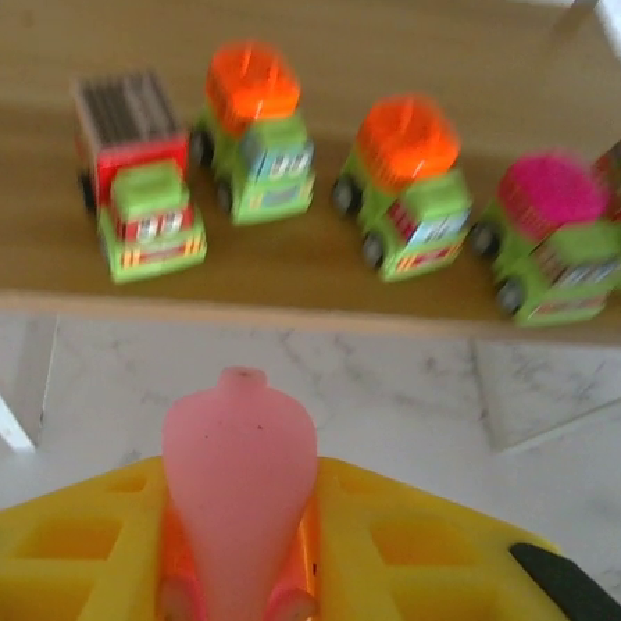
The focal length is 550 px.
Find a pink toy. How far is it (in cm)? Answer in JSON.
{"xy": [236, 438], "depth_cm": 8.6}
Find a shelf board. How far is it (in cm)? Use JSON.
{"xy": [524, 84], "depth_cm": 24.3}
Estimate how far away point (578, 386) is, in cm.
36.4
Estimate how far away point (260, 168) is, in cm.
16.8
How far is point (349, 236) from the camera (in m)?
0.188
